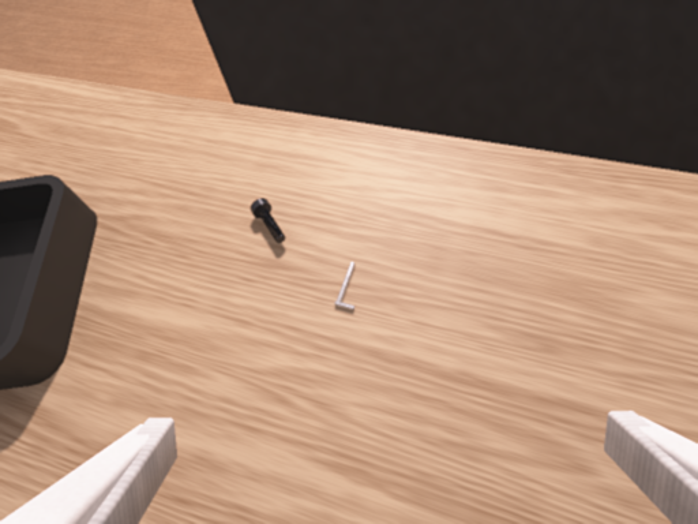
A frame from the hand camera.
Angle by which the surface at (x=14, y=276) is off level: 0°
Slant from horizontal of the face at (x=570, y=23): 90°
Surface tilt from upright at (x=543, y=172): 90°
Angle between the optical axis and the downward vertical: 30°
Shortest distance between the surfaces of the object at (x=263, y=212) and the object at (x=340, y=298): 50 mm
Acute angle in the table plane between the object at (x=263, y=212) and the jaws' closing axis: 60°
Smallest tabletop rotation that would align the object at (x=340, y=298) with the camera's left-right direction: 71°
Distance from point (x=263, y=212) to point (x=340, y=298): 88 mm
